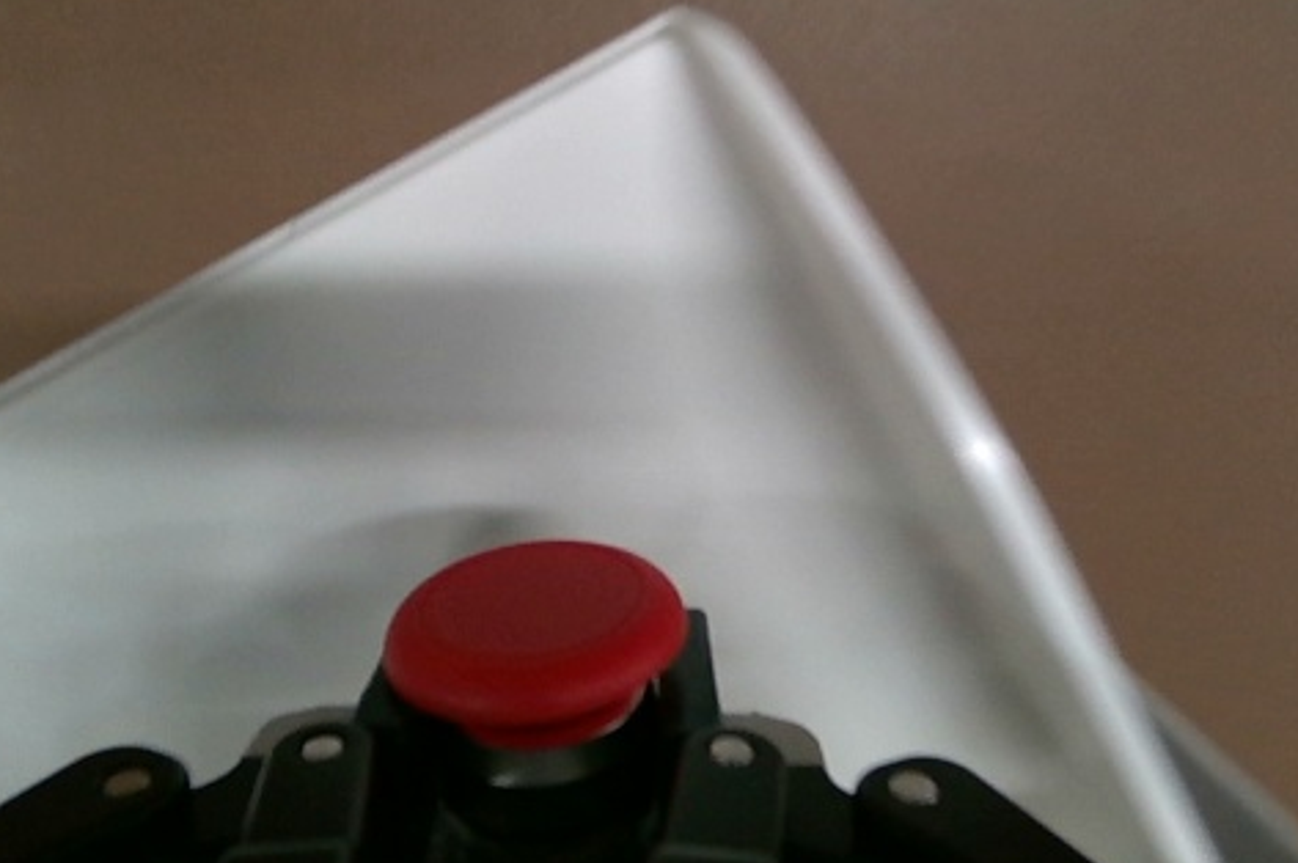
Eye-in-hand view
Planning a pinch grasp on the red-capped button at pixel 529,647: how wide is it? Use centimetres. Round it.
4 cm

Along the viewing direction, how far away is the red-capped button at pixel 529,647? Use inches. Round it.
5 in

